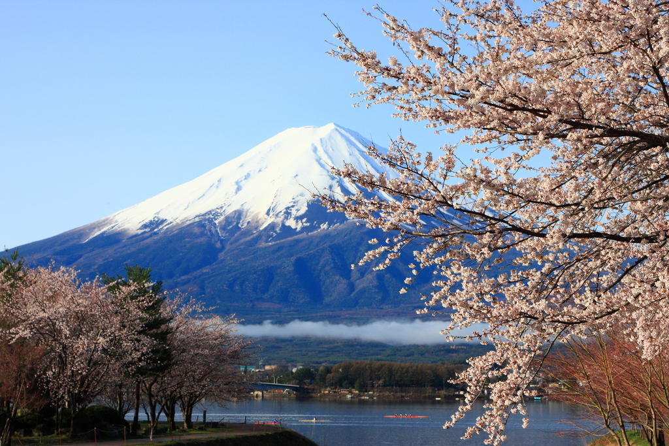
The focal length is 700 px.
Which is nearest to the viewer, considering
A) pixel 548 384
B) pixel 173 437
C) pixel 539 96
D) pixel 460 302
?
pixel 539 96

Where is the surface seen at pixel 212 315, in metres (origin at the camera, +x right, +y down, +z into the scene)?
(-11.57, 8.76, 66.56)

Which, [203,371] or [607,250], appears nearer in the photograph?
[607,250]

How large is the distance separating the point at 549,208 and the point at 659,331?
68.8 inches

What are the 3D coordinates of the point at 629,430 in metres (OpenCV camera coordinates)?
(17.33, 12.16, 41.41)

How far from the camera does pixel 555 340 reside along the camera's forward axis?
7.99 m

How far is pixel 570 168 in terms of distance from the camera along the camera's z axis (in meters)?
7.57

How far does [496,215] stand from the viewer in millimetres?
7668

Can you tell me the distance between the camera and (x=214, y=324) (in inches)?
2430

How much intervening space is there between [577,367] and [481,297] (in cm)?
1182

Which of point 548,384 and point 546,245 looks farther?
point 548,384

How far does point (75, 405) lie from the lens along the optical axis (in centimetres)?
3388

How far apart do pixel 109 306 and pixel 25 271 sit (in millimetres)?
7620

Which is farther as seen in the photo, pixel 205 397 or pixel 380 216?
pixel 205 397

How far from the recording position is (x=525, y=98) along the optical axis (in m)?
6.94

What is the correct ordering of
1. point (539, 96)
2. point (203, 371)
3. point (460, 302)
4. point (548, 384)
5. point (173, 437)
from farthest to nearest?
point (203, 371) → point (173, 437) → point (548, 384) → point (460, 302) → point (539, 96)

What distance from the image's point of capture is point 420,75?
7.60 metres

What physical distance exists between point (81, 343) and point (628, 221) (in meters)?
30.5

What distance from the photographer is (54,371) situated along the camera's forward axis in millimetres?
33688

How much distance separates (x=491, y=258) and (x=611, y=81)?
258 centimetres

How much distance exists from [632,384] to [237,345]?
46.9 metres

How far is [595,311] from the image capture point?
25.2 feet

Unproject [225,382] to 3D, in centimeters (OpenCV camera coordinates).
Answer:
(-865, 1266, 5575)
